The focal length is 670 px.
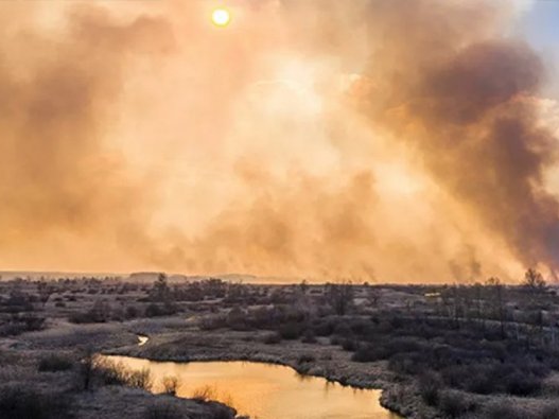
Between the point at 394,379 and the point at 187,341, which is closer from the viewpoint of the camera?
the point at 394,379

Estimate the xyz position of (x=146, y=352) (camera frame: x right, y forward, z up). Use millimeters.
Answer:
(-12461, 64105, -13503)

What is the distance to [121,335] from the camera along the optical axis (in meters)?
74.3

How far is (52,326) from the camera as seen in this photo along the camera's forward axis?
79023mm

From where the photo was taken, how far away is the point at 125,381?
41452 millimetres

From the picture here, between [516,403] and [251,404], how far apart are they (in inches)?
614

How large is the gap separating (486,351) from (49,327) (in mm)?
48839

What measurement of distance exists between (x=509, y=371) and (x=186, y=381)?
23127 mm

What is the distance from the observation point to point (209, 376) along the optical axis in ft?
175

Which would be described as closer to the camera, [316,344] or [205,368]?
[205,368]

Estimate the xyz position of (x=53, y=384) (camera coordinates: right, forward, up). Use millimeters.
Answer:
(-12701, 38586, -9865)

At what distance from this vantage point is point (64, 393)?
36.1 m

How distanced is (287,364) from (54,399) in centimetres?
3001

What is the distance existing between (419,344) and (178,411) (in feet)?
106

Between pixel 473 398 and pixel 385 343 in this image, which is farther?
pixel 385 343

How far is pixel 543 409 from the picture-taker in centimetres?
3331

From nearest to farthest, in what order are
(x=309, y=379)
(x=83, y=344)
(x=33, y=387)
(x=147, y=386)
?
1. (x=33, y=387)
2. (x=147, y=386)
3. (x=309, y=379)
4. (x=83, y=344)

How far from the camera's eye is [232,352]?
65.2 metres

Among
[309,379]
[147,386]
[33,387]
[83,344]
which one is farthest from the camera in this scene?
[83,344]

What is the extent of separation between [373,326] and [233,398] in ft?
114

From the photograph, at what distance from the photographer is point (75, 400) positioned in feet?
114

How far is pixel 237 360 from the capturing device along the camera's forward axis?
2489 inches

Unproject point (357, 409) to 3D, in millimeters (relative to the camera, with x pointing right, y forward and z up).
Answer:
(4728, 40312, -12072)
